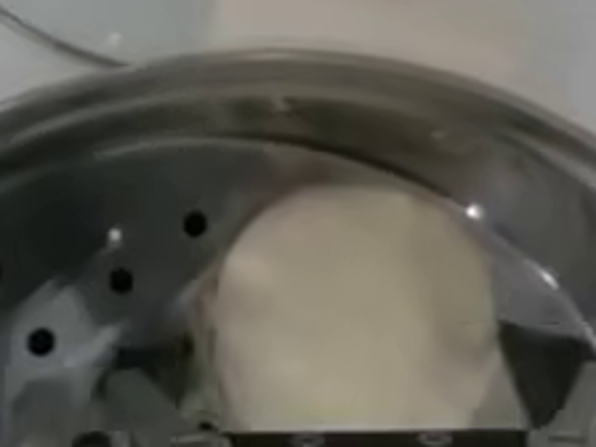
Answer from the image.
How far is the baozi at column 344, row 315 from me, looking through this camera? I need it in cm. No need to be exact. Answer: It's about 24 cm away.
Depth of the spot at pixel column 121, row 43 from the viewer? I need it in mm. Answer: Depth: 389 mm.
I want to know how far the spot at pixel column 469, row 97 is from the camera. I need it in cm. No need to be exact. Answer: It's about 23 cm away.
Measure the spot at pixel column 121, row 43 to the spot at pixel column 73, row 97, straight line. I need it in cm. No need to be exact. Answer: approx 18 cm
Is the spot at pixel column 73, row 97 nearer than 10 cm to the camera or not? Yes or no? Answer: no
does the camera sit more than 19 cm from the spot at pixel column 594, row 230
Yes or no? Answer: yes
